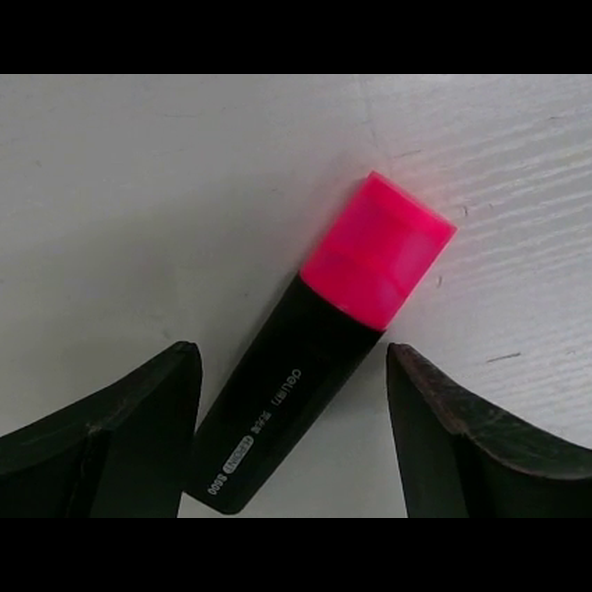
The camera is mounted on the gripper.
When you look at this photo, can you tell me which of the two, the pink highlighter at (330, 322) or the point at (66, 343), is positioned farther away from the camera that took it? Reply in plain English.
When the pink highlighter at (330, 322) and the point at (66, 343) are compared by camera distance, the farther is the point at (66, 343).
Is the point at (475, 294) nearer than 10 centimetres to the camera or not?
no
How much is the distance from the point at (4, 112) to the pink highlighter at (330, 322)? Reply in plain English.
Straight-line distance, the point at (4, 112) to the pink highlighter at (330, 322): 10 centimetres.
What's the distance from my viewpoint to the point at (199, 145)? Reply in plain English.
The camera is separated from the point at (199, 145) by 14 centimetres.
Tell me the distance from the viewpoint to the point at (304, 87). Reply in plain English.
The distance from the camera to the point at (304, 87) is 14 centimetres.
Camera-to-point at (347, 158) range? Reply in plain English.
The z-distance from the camera to the point at (347, 158) is 14 centimetres.
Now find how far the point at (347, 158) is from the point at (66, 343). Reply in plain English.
As the crow flies, the point at (66, 343) to the point at (347, 158) is 10 centimetres.
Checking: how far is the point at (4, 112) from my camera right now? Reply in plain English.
From the viewpoint of this photo, the point at (4, 112) is 14 centimetres away.
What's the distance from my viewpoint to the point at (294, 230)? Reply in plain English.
The distance from the camera to the point at (294, 230) is 15 centimetres.
